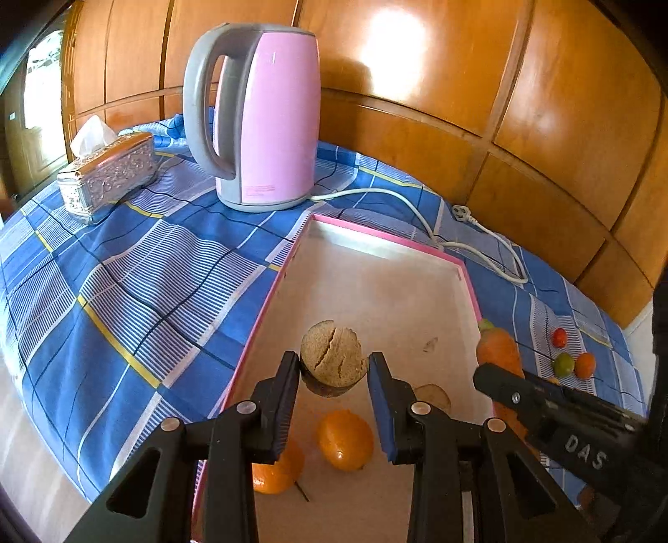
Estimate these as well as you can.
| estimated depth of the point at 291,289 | 22.1cm |
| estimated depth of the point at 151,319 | 17.6cm |
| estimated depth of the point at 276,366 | 17.6cm |
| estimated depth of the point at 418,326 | 23.1cm |
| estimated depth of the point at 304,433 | 14.8cm |
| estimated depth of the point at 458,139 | 35.7cm |
